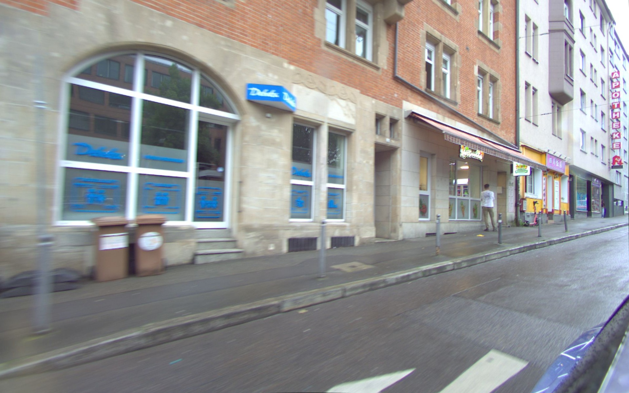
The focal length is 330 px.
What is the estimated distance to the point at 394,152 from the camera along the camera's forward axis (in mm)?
10114

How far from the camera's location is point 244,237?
21.6 feet

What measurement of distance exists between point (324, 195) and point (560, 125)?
19.8 m

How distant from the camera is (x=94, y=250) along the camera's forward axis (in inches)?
196

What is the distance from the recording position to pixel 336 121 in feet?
27.4

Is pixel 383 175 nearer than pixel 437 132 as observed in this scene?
Yes

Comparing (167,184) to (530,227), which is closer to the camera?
(167,184)

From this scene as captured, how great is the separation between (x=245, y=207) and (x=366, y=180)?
12.3ft

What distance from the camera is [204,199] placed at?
22.0 feet

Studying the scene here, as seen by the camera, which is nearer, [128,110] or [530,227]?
[128,110]

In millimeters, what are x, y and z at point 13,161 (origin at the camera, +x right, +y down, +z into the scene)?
(-4085, -407, 4475)

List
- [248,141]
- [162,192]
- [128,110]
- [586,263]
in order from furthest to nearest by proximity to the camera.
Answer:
1. [128,110]
2. [586,263]
3. [248,141]
4. [162,192]

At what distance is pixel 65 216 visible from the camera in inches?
200

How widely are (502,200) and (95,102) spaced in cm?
1654

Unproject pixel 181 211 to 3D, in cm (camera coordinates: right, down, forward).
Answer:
(-245, 34, 617)

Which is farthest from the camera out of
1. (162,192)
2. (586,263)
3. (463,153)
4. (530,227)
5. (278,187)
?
(530,227)

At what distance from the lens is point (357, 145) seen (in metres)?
8.79

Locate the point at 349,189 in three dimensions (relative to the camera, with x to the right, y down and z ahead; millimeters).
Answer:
(1068, -96, 8787)

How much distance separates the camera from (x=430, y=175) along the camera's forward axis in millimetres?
11416

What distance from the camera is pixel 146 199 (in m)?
5.78

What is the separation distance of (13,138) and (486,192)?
46.3 feet

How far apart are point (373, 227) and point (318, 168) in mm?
2331

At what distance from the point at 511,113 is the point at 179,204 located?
15.6 meters
